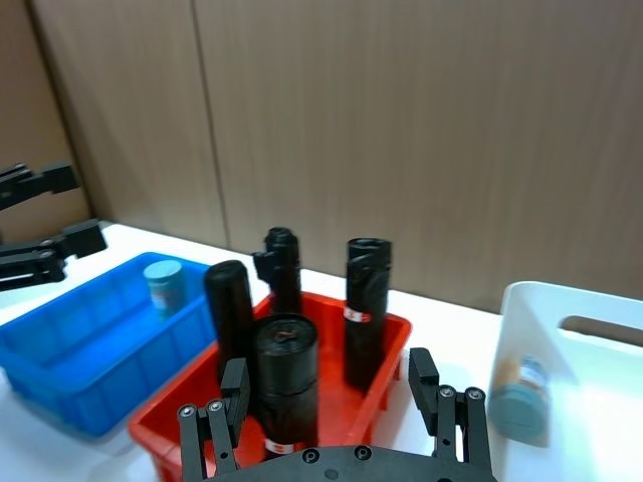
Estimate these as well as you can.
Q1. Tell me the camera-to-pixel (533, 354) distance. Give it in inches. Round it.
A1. 17 inches

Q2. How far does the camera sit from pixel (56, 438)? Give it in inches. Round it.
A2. 15 inches

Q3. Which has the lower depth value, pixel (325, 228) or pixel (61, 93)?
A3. Pixel (325, 228)

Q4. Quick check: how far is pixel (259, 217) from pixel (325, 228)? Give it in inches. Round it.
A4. 5 inches

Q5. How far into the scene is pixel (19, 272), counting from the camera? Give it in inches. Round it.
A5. 8 inches

